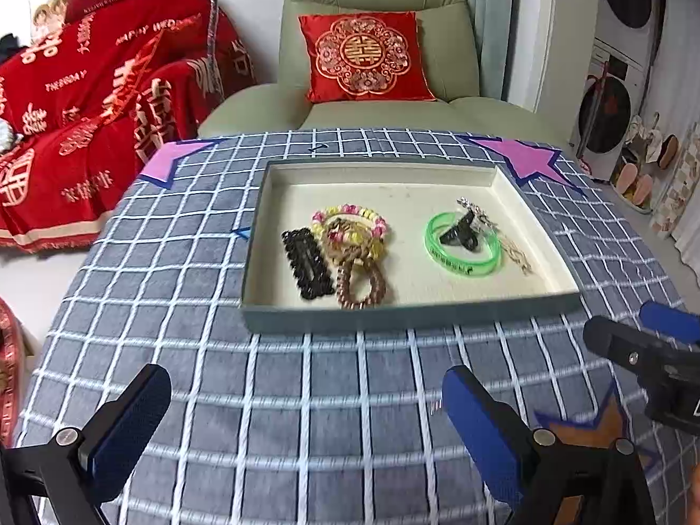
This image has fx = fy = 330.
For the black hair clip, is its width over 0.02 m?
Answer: Yes
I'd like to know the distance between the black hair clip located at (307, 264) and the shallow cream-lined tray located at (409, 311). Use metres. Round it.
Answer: 0.10 m
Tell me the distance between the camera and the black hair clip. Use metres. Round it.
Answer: 0.28 m
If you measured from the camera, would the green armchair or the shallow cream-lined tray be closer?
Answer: The shallow cream-lined tray
